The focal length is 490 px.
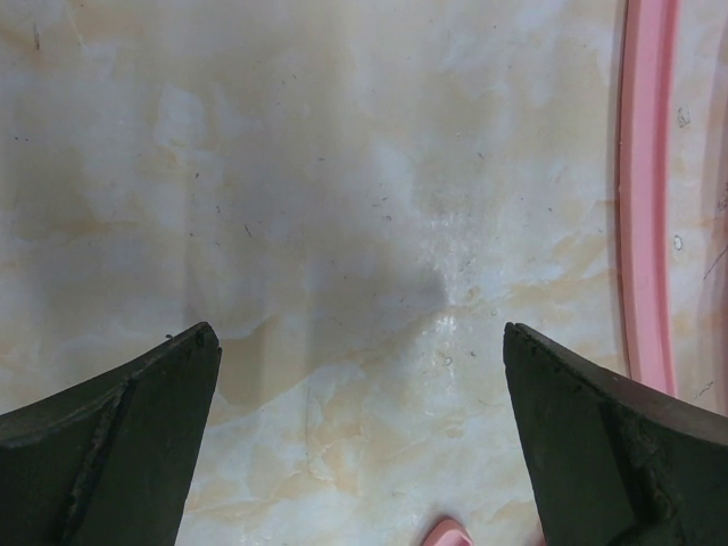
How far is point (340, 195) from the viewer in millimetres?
157

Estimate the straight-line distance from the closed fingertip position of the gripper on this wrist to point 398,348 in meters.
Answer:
0.028

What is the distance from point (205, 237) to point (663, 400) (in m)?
0.125

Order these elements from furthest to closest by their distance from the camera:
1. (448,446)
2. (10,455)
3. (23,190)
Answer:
(448,446) > (23,190) > (10,455)

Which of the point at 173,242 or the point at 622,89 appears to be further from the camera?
the point at 622,89

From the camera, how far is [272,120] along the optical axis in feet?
0.485

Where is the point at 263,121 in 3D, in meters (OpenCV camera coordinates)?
(-0.030, -0.046, 0.147)

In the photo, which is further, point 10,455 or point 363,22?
point 363,22

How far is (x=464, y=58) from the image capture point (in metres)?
0.157

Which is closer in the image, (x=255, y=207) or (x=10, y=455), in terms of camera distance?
(x=10, y=455)

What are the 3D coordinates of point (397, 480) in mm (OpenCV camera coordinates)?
(12, 78, 183)

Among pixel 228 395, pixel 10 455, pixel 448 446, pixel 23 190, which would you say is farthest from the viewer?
pixel 448 446

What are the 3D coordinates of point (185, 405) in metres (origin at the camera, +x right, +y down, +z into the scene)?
(-0.044, 0.033, 0.122)

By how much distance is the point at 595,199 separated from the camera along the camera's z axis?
17.8 cm

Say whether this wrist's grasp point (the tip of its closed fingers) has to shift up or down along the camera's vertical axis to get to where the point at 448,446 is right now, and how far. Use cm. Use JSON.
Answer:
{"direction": "down", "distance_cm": 4.6}

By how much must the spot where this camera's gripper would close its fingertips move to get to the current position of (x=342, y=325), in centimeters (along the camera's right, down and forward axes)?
(-0.6, -0.1, 1.7)

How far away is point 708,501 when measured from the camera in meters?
0.062

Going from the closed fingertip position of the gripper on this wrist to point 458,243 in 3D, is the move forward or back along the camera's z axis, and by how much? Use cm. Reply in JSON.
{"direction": "forward", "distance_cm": 2.0}

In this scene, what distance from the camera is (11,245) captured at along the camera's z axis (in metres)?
0.138

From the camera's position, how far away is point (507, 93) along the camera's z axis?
0.163m

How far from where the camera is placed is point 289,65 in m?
0.146

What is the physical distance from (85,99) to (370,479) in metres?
0.155

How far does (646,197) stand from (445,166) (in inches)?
3.07

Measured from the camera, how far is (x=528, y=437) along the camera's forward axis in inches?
5.06

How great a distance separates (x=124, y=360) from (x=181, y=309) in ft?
0.077

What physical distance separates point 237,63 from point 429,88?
0.195ft

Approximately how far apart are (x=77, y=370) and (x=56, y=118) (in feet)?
0.244
